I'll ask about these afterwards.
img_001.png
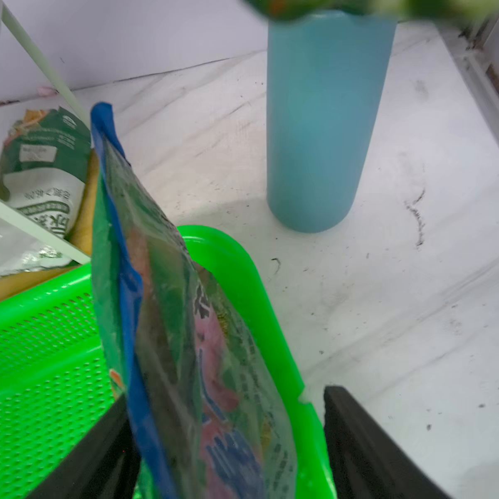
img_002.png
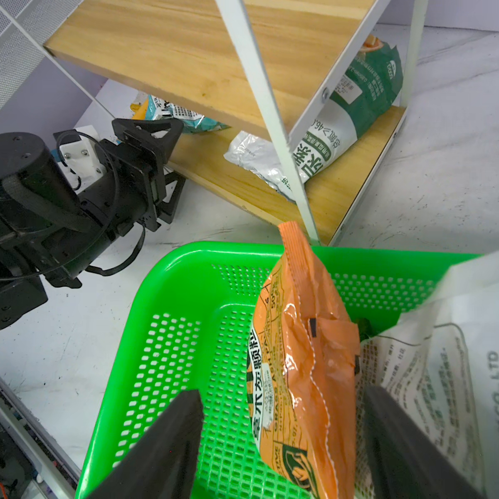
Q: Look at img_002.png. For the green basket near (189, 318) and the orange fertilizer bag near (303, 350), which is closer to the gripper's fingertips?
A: The orange fertilizer bag.
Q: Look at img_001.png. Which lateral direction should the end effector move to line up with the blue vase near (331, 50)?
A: Right.
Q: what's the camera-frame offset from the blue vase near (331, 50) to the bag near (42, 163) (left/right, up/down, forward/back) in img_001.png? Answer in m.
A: 0.274 metres to the left / 0.010 metres down / 0.174 metres forward.
